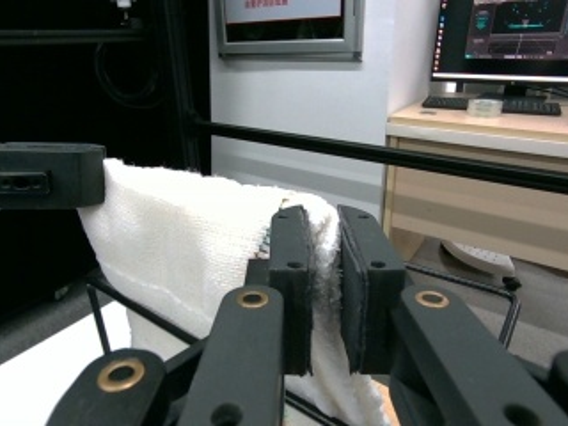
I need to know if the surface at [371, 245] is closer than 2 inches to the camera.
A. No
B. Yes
A.

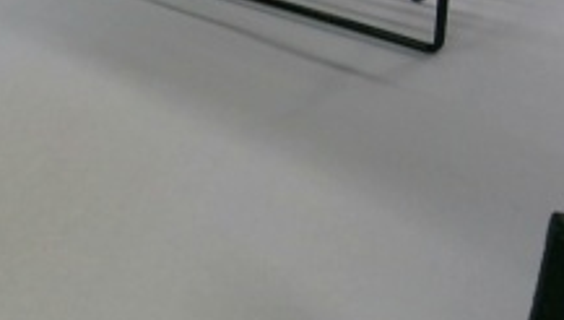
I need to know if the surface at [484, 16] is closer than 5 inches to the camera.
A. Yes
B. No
B.

